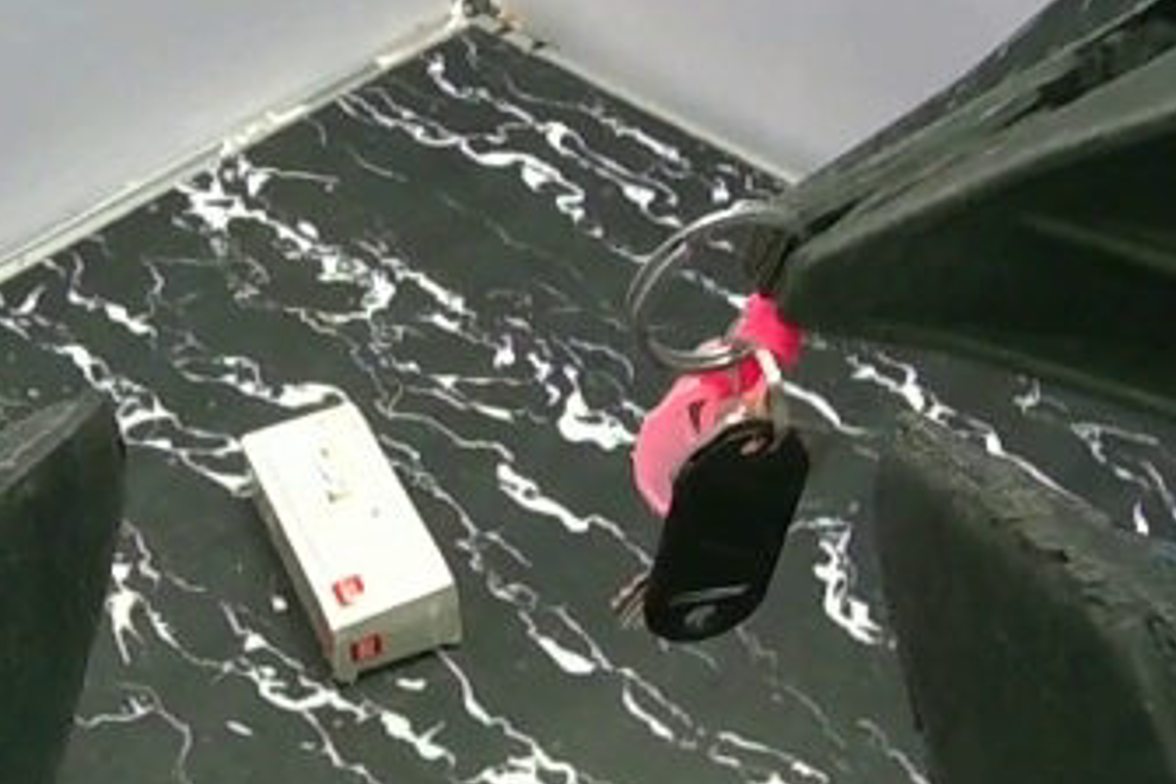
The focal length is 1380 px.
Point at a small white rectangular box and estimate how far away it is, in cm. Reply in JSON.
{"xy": [372, 579], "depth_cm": 54.3}
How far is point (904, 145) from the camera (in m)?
0.20
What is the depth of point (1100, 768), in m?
0.09
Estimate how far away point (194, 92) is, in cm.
81.2
